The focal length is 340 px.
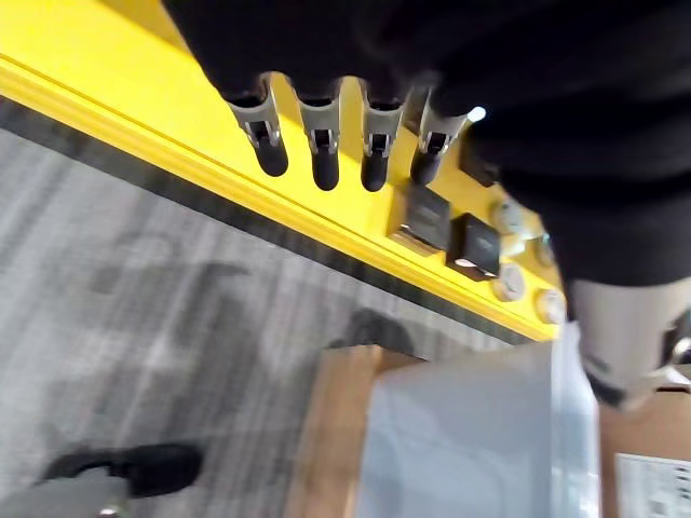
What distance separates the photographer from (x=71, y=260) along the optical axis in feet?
1.63

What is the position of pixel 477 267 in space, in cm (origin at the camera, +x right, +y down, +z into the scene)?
(23.1, -1.8, 62.2)

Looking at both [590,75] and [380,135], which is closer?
[590,75]

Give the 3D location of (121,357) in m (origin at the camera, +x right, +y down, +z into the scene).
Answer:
(-0.339, 0.119, 0.498)

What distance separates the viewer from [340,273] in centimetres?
74.1

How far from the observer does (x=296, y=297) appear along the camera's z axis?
2.207 ft

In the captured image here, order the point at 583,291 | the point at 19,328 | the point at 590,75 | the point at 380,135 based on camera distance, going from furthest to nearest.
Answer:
the point at 19,328 > the point at 380,135 > the point at 583,291 > the point at 590,75

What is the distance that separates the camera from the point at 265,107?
11.6cm

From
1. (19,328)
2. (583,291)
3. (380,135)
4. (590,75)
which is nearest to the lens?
(590,75)

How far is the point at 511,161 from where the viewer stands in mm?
79

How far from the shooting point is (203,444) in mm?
527

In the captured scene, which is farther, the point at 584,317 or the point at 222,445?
the point at 222,445

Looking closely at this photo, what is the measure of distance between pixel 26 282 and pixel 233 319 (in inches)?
11.04

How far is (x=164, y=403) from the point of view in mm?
512

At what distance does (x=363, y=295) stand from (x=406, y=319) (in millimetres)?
135

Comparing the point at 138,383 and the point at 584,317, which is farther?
the point at 138,383

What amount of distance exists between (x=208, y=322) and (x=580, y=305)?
572 millimetres

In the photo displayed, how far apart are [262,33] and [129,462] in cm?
59.2

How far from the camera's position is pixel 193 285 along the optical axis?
1.900 ft

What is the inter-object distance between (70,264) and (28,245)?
55 mm

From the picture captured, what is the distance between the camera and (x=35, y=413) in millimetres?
432

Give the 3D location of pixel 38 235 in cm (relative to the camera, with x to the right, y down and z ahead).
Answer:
(-44.7, -5.9, 48.2)

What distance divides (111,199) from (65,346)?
0.24 meters
